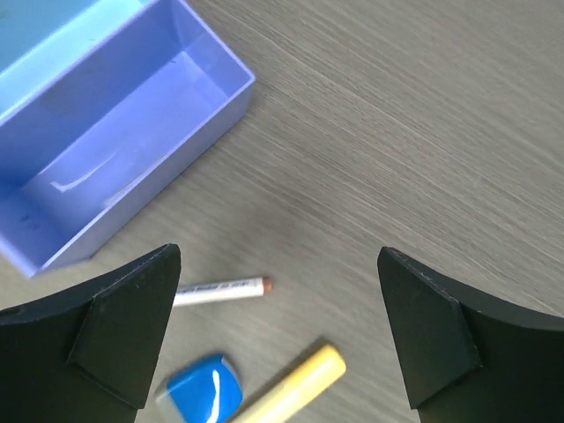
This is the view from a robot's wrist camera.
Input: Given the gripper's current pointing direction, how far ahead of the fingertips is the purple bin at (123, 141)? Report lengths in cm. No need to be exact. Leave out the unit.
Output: 13
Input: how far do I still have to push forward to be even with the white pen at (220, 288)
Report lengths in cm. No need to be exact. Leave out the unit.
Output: 4
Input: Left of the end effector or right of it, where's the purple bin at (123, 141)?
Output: left
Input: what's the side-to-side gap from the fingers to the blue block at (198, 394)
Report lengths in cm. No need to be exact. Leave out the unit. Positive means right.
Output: -6
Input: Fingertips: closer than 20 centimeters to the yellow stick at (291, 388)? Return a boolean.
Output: True
